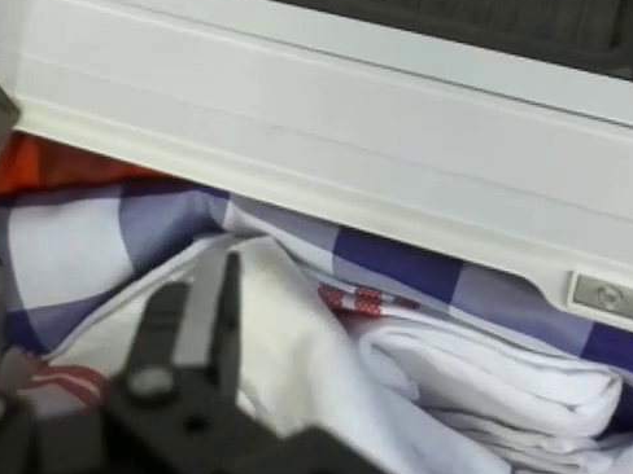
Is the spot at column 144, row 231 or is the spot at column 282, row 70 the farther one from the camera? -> the spot at column 144, row 231
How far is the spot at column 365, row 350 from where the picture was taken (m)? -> 0.348 m
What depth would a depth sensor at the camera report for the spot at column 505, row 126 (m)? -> 0.278 m
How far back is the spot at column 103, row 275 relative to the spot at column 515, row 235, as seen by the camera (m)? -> 0.099 m
